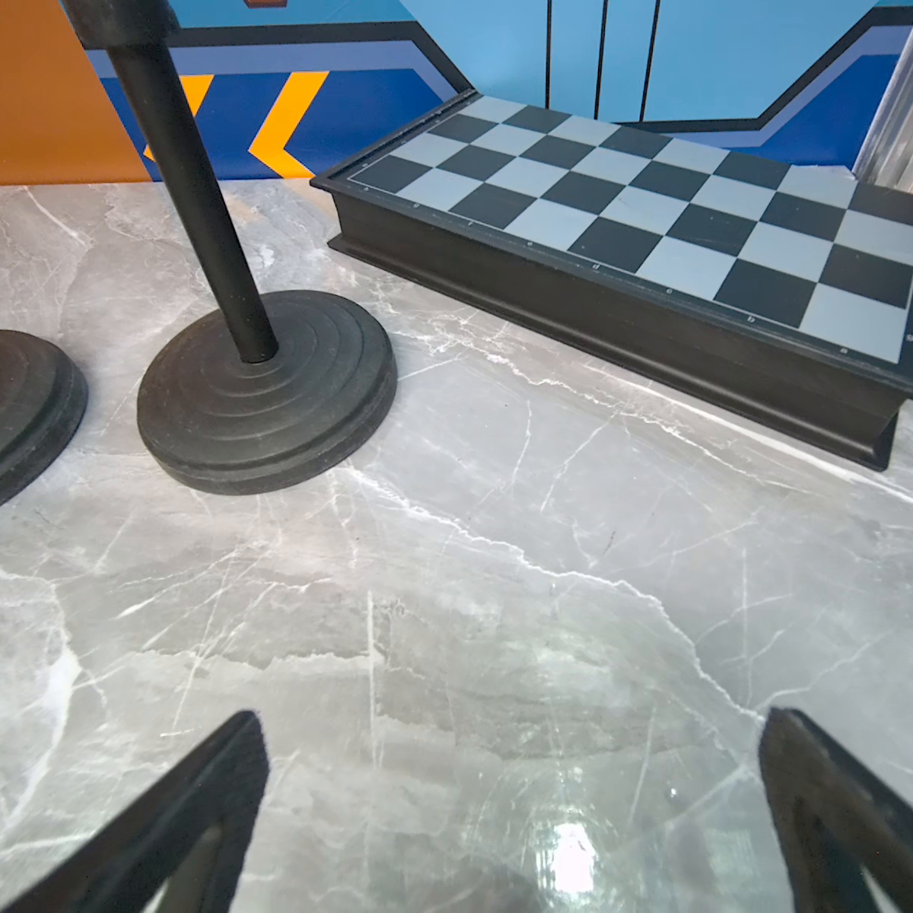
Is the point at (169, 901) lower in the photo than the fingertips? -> Yes
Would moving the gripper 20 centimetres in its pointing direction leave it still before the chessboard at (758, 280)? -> No
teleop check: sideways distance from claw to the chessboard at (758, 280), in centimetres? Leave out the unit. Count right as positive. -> 10.6
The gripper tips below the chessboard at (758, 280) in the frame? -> Yes
